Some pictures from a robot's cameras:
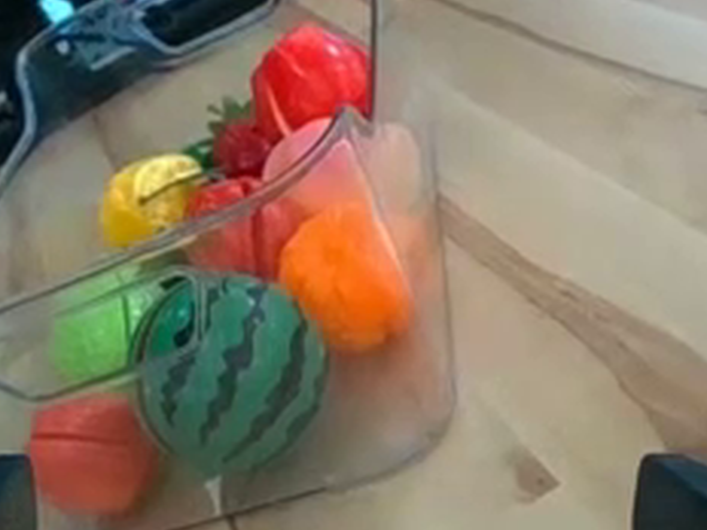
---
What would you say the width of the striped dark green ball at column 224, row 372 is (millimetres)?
59

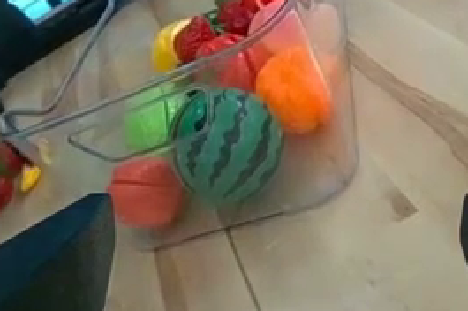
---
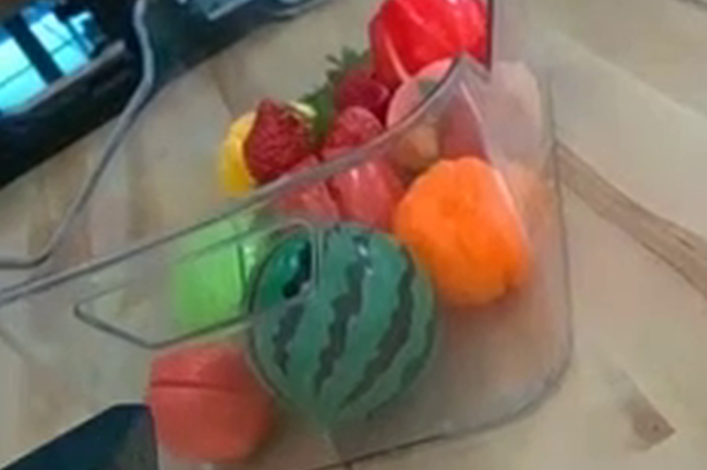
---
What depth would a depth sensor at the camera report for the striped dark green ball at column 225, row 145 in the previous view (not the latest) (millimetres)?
287

